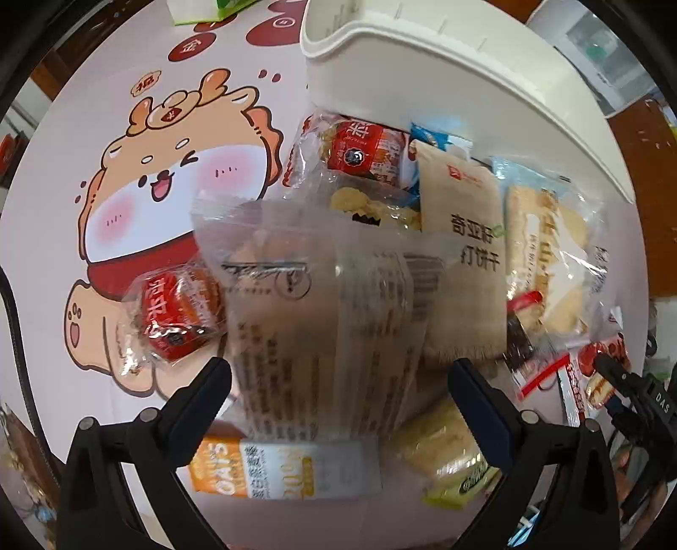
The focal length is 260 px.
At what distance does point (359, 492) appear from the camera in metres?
0.123

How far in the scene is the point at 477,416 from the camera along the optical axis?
77 mm

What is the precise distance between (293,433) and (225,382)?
1.45 inches

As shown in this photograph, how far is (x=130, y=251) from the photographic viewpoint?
13.6 cm

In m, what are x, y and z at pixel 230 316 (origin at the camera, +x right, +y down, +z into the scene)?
(-0.035, 0.010, 0.081)

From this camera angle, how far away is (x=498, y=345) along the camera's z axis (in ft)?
0.390

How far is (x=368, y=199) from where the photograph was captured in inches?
4.96

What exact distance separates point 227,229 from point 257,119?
0.421 ft

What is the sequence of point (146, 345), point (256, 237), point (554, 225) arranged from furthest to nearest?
point (554, 225)
point (146, 345)
point (256, 237)

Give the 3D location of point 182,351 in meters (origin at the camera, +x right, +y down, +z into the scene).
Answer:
(-0.079, 0.033, 0.113)

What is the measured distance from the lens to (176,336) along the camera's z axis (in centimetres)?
10.8

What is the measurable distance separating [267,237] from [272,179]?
0.090 metres

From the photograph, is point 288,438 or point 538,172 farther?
point 538,172

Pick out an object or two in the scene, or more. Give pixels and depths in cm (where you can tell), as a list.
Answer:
- orange-and-white bar [275, 472]: 11.8 cm
- red-wrapped cake [176, 315]: 10.7 cm
- white bin [423, 81]: 10.8 cm
- tan biscuit packet [468, 235]: 11.9 cm
- pink bench [254, 51]
- clear-wrapped packet [322, 322]

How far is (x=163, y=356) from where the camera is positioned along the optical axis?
0.366 ft

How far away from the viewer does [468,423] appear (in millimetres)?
83

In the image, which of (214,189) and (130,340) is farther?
(214,189)

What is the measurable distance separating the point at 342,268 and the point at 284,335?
0.094 feet
